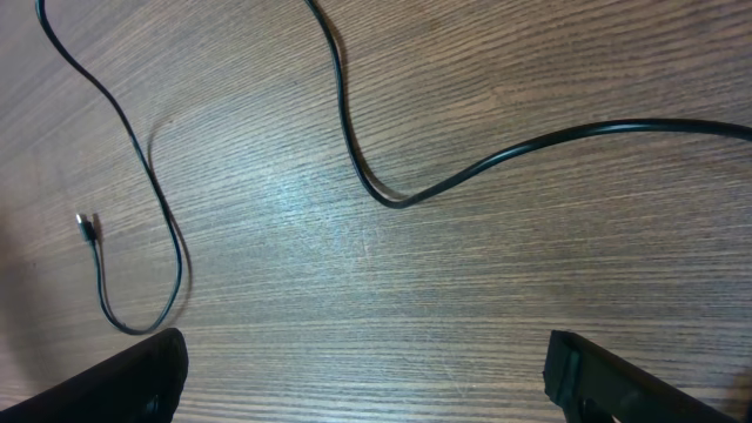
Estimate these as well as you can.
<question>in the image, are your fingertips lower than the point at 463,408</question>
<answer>No.</answer>
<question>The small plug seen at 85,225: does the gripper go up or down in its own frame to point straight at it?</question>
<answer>Move the gripper down.</answer>
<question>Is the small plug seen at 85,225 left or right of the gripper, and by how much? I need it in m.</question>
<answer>It comes to 0.239 meters to the left.</answer>
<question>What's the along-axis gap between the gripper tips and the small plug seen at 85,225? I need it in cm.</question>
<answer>It's 20.5 centimeters.</answer>
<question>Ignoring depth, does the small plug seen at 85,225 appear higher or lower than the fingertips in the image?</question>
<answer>In the image, the small plug seen at 85,225 appears higher than the fingertips.</answer>
